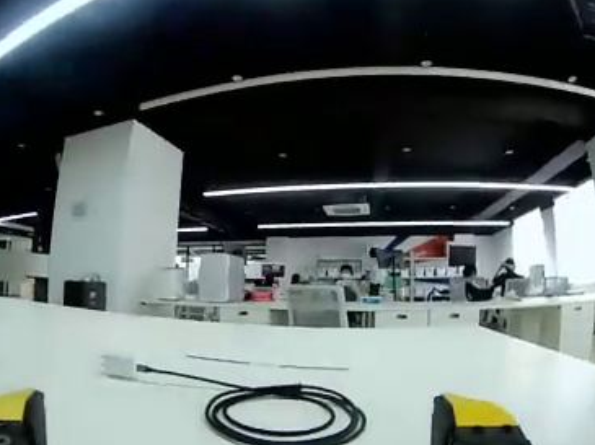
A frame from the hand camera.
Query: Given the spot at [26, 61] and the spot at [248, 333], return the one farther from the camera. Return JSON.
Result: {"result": "spot at [26, 61]"}
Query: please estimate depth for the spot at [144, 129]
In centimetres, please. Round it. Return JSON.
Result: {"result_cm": 339}
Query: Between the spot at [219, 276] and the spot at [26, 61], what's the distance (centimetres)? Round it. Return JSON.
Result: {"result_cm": 273}
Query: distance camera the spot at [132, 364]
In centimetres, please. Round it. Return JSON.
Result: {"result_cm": 41}
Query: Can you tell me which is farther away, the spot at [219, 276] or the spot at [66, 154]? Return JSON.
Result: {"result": "spot at [66, 154]"}
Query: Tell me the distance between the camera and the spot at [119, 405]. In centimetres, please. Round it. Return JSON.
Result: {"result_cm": 30}
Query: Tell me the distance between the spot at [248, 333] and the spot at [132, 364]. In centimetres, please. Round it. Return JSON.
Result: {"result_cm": 59}
